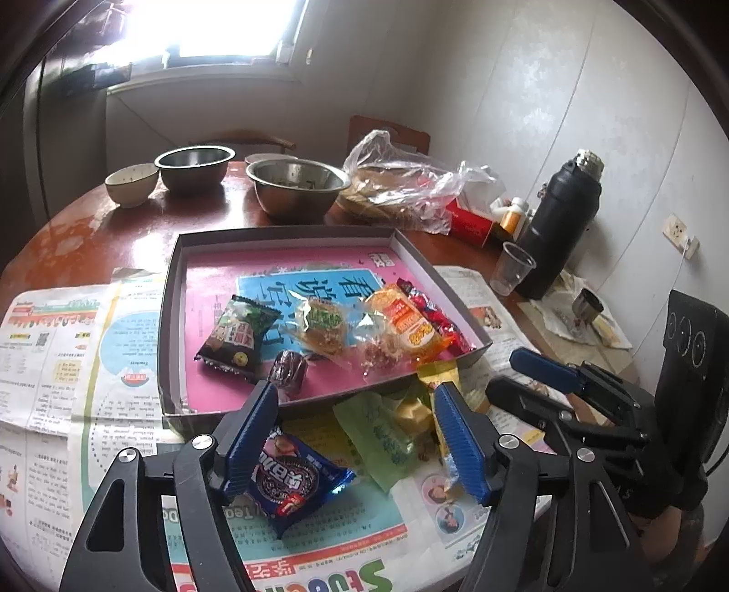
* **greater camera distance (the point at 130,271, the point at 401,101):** the point at 401,101
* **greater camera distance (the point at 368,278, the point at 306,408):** the point at 368,278
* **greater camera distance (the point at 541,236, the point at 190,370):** the point at 541,236
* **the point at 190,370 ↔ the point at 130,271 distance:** 18.3cm
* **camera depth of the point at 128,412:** 15.9cm
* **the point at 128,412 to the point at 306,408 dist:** 15.1cm
